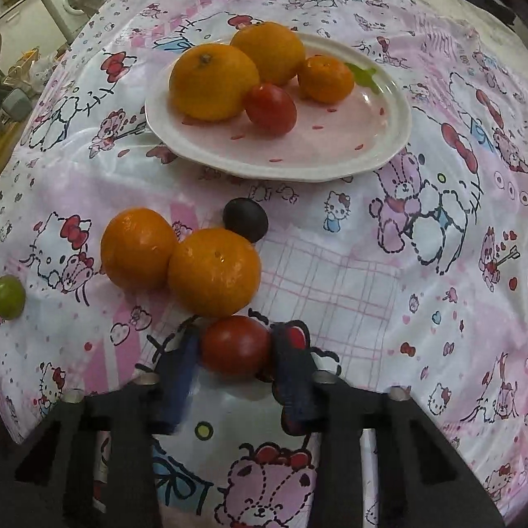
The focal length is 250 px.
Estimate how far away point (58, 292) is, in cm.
13.3
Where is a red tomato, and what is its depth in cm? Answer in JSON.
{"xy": [235, 344], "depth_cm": 10.1}
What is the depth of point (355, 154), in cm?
13.5
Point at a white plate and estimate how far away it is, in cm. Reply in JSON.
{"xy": [389, 129], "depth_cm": 13.0}
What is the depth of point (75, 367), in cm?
11.4
